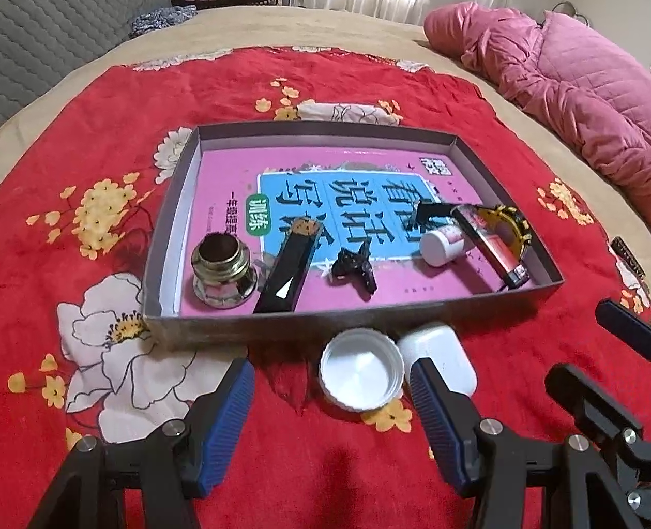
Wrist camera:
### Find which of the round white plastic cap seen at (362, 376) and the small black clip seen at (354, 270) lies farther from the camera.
the small black clip

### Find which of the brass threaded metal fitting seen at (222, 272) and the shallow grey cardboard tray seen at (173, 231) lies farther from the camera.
the shallow grey cardboard tray

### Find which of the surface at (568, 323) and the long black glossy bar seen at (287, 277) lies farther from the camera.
the surface at (568, 323)

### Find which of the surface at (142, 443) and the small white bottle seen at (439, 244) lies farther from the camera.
the small white bottle seen at (439, 244)

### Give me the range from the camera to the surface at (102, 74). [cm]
~45.5 cm

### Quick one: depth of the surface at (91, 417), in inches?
~5.2 in

